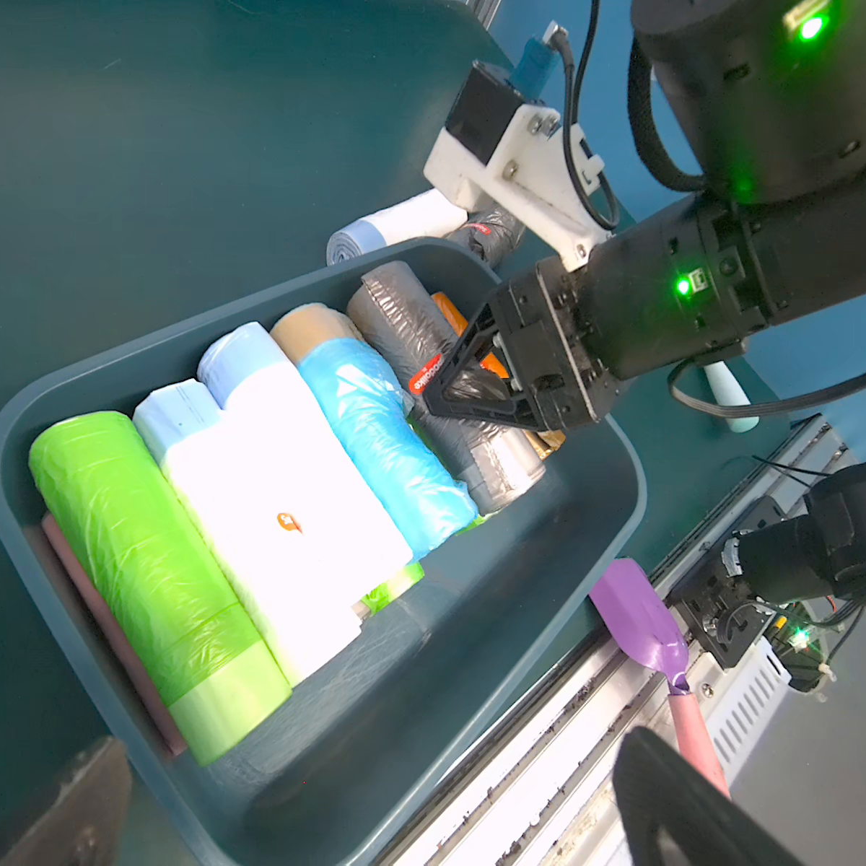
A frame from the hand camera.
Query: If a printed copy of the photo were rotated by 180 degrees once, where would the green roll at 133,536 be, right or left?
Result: right
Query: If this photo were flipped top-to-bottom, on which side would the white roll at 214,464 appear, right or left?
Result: left
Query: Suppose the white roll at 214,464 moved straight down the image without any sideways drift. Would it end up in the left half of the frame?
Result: yes
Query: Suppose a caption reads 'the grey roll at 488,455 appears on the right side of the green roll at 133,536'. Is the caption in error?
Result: no
